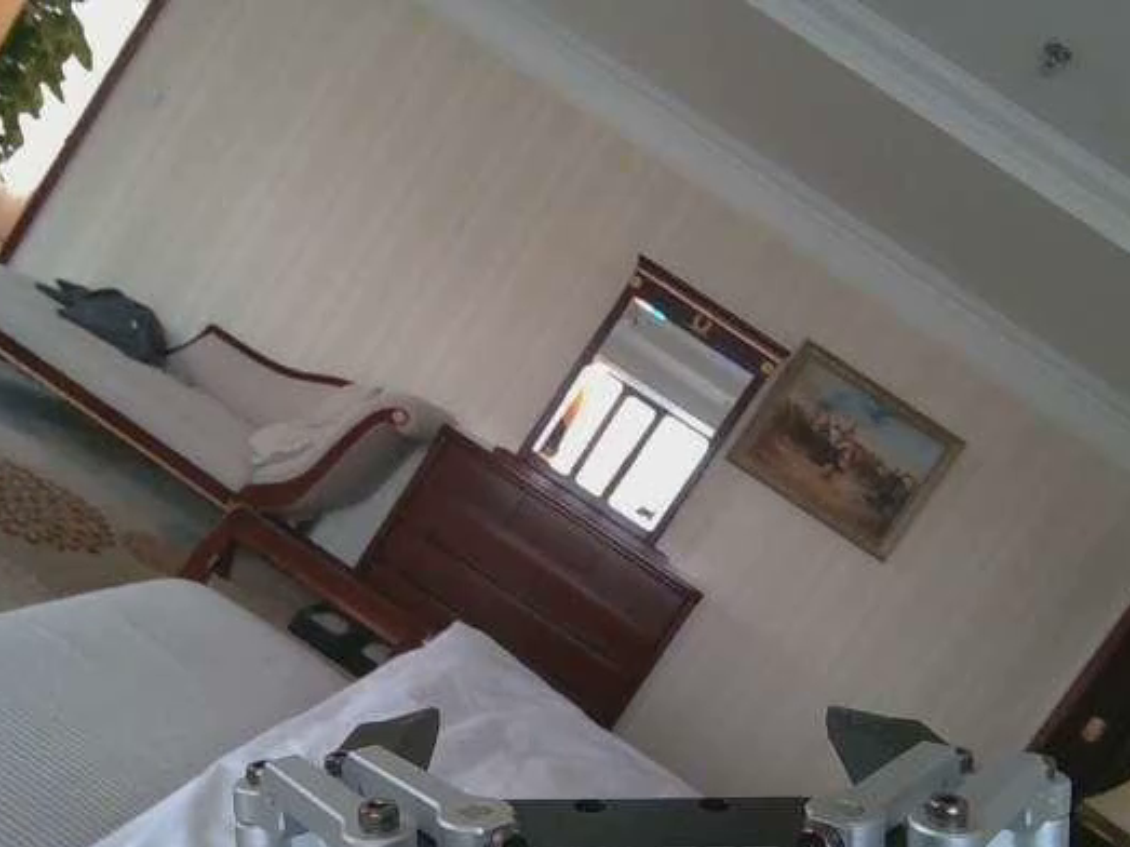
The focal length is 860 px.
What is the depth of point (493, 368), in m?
3.627
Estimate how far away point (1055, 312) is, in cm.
317.5
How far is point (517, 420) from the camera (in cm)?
363.2
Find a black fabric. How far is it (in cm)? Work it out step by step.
Pixel: (117, 318)
Edges: (57, 283), (164, 347)
Apparent span = √((164 - 57)² + (347 - 283)²) = 125 px
True span ≈ 50.3 cm
Depth = focal length × true span / apparent span = 860 × 50.3 / 125 = 346.1 cm
